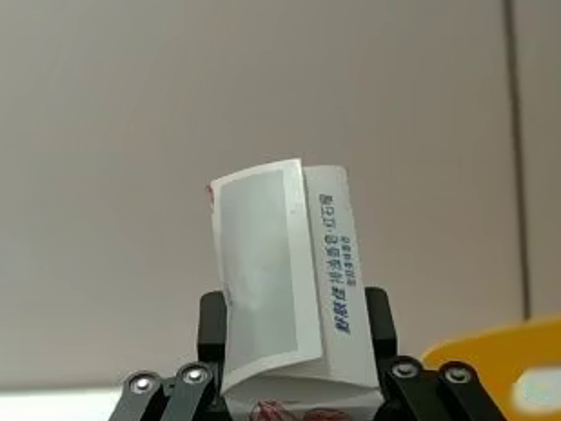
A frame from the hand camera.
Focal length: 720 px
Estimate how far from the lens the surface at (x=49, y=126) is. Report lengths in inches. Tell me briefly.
19.1 inches.
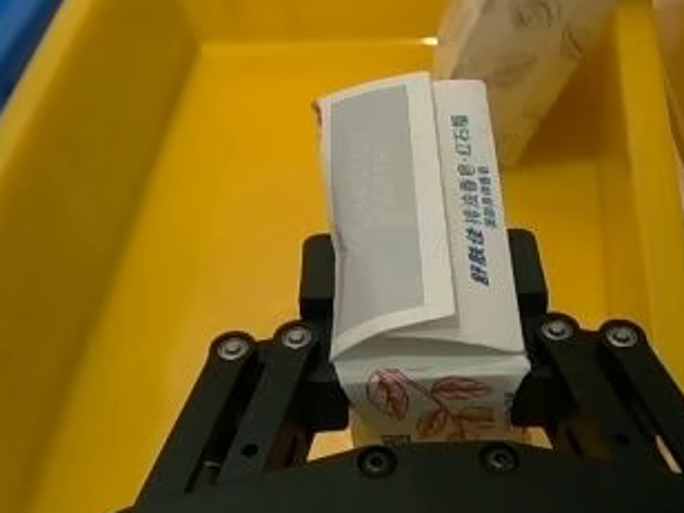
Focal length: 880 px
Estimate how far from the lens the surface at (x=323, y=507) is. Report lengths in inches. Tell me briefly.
4.6 inches.
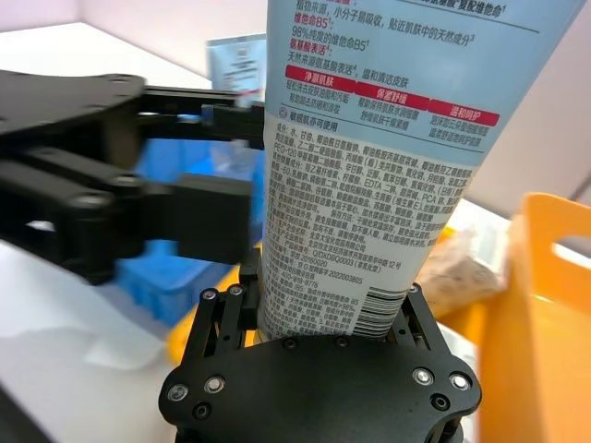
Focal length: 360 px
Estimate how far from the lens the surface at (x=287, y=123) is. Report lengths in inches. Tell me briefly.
3.4 inches.
